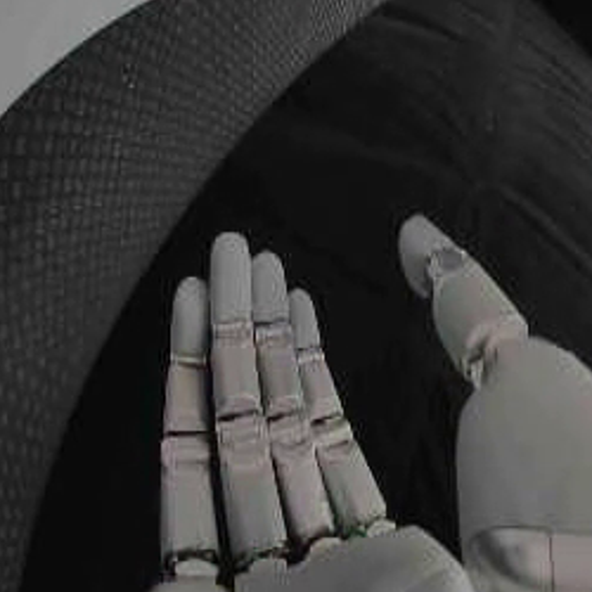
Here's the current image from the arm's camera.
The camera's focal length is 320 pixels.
[INFO] point (176, 148) observed depth: 249 mm
[INFO] depth of point (188, 119): 246 mm
[INFO] real distance point (197, 159) to point (223, 143): 39 mm
[INFO] measured depth of point (221, 112): 285 mm
[INFO] extra depth of point (197, 159) over point (152, 107): 81 mm
